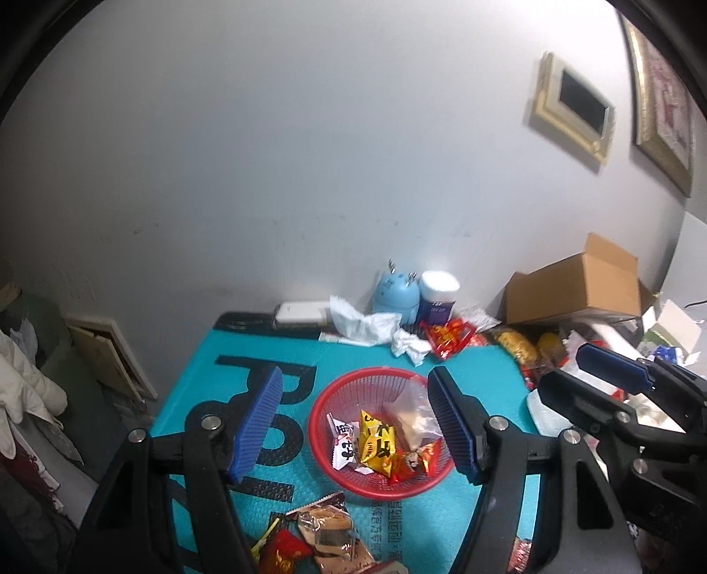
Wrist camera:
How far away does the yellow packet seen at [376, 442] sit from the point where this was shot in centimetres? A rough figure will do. 28 centimetres.
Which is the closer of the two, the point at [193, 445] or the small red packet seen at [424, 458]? The point at [193, 445].
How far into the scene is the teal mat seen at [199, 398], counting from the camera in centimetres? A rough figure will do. 34 centimetres.
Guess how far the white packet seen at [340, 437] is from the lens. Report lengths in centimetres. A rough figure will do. 28 centimetres.
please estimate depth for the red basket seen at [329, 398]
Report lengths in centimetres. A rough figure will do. 32 centimetres.
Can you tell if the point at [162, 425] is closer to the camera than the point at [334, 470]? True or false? False.
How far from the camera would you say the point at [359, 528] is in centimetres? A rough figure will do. 22 centimetres.
